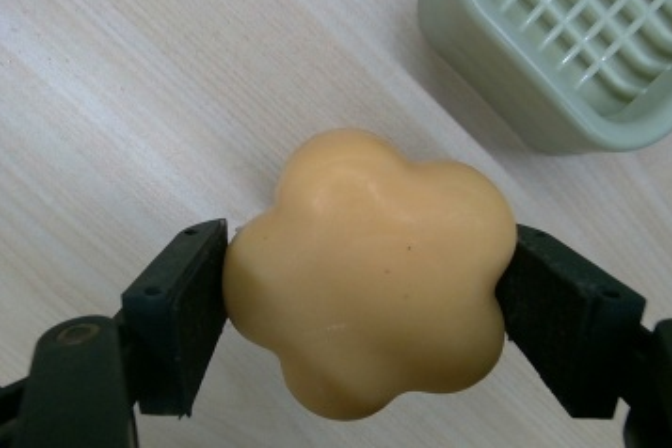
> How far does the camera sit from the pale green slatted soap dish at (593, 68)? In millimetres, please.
137
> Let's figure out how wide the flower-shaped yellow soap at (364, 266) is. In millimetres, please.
53
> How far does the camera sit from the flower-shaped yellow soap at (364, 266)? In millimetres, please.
70
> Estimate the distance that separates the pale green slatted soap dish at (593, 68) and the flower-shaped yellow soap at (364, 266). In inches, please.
4.8
